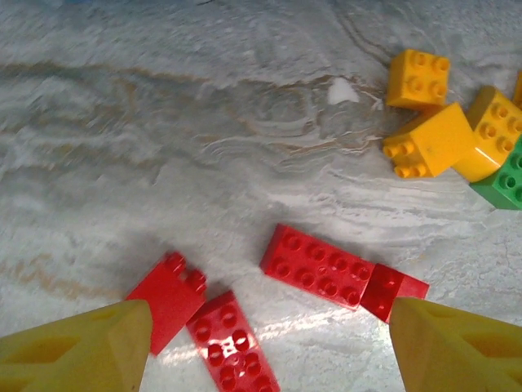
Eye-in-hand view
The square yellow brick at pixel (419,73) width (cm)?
3.7cm

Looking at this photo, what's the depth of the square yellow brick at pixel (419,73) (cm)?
20.3cm

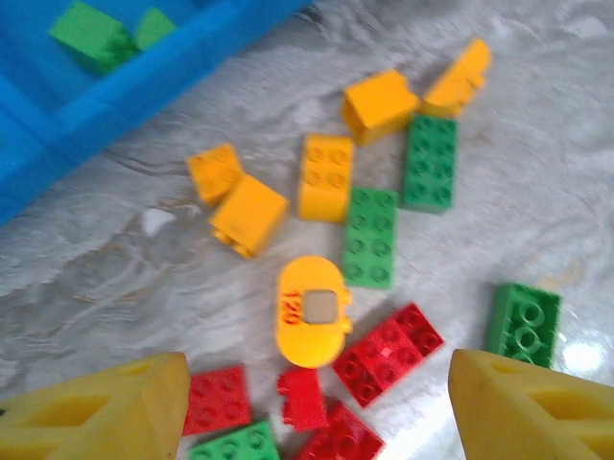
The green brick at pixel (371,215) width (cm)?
3.0cm

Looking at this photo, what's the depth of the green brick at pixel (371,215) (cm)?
24.1cm

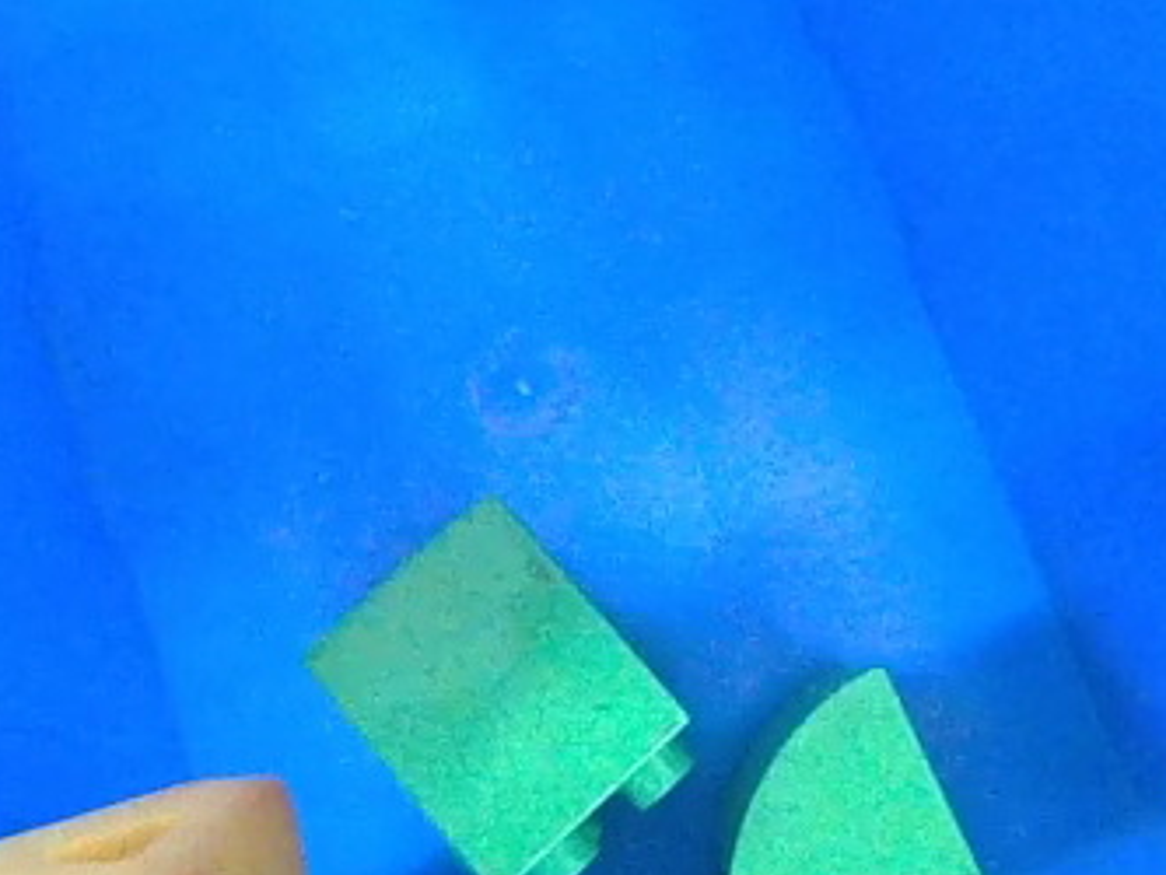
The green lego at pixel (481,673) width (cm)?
3.8cm

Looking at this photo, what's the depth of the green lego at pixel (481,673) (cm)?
16.9cm

